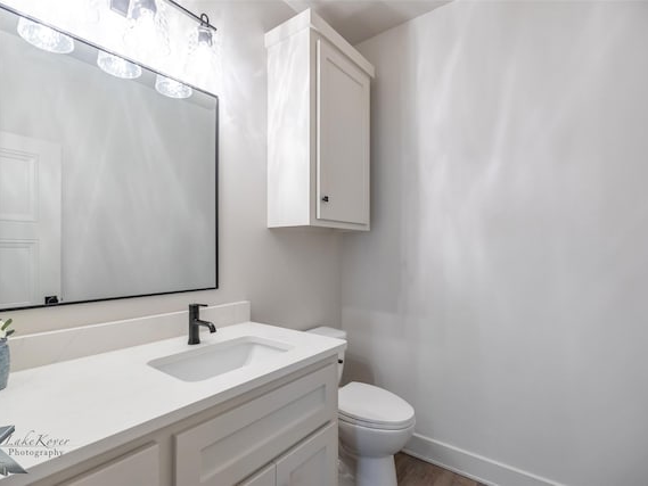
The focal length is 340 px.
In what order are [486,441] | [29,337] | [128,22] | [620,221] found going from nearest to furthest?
[29,337] < [128,22] < [620,221] < [486,441]

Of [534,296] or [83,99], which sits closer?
[83,99]

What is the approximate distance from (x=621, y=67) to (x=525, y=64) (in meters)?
0.37

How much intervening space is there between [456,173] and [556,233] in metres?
0.55

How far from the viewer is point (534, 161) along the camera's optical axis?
62.4 inches

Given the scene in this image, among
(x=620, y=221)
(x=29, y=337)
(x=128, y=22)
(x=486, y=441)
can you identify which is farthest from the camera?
(x=486, y=441)

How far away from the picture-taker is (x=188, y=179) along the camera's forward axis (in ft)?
4.47

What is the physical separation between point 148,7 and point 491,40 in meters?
1.57

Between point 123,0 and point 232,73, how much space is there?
478 mm

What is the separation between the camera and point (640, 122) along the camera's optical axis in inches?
53.8

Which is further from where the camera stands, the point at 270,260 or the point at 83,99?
the point at 270,260

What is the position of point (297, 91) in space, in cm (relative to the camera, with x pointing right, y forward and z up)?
(-12, 160, 72)

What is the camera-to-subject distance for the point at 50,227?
3.29 feet

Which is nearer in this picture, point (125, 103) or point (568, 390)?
point (125, 103)

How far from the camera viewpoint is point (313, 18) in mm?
1550

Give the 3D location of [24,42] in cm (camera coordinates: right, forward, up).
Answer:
(-85, 96, 57)

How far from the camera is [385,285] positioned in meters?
2.06

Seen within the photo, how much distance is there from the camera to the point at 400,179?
2.01m

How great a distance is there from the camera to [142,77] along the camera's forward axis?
1.22 metres

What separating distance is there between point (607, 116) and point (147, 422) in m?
1.94

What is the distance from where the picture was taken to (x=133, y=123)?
1.20 meters

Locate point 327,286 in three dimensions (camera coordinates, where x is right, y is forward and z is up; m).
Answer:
(0.02, 2.11, -0.27)

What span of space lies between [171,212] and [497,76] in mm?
1666
